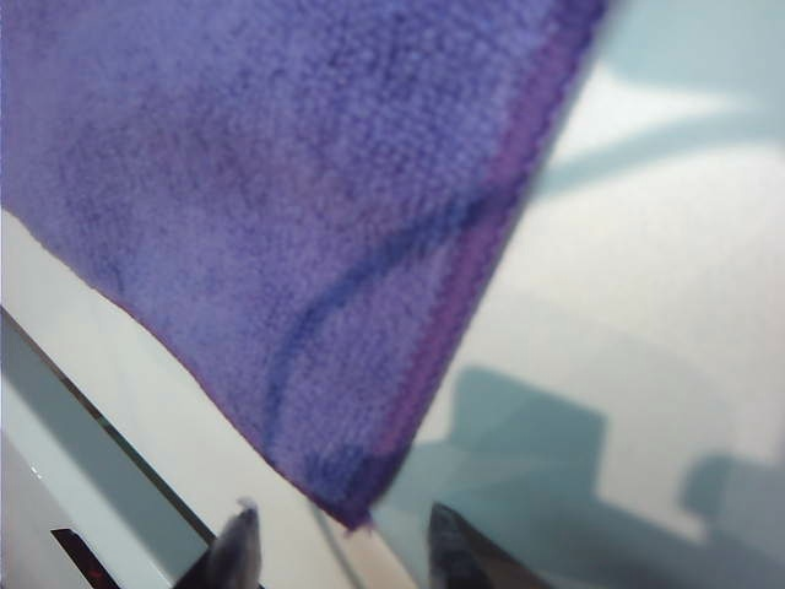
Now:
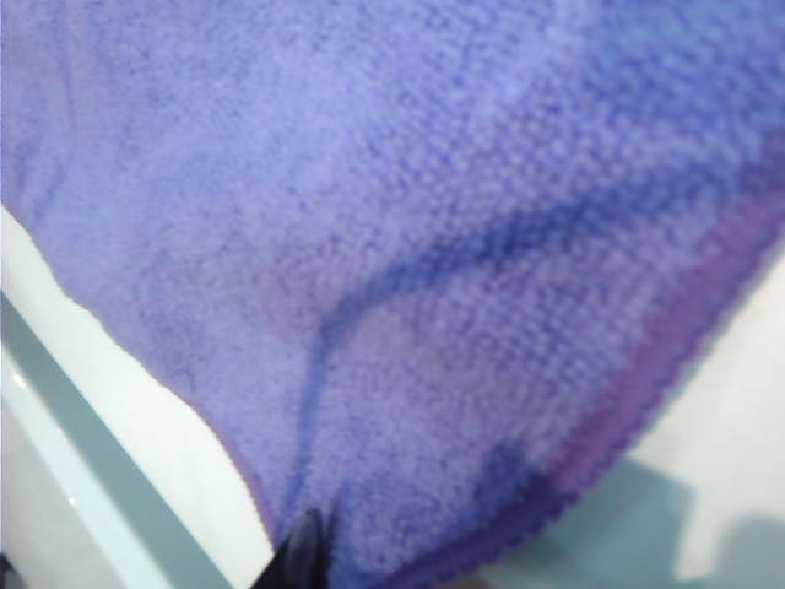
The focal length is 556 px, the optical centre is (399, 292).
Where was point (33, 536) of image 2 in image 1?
out of view
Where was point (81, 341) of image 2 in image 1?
[14, 266]
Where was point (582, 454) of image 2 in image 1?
[470, 261]
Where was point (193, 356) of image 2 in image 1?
[125, 247]
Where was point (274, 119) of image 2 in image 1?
out of view
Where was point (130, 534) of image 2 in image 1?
[78, 469]
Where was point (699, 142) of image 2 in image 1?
out of view
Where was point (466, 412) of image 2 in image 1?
[374, 242]
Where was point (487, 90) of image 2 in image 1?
out of view
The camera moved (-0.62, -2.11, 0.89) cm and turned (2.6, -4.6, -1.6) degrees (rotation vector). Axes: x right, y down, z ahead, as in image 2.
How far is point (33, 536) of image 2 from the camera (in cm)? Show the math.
In image 1: out of view, so can't triangulate
Depth ~ 35.5 cm
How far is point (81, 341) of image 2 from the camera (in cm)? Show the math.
In image 1: (14, 266)
Lens distortion: small
Without the rotation = (14, 266) rotated by (-2.6, 4.6, 1.6) degrees = (78, 282)
Disparity in y = 282 - 341 = -59 px
Pixels from centre = 282 - 292 = -10 px
Depth = (focal length * move down - pixels from centre * move ahead) / disparity = (556 * (-2.11) - (-10) * 0.89) / (-59) = (-1173.16 - (-8.9)) / (-59) = -1164.26 / (-59) = 19.7 cm
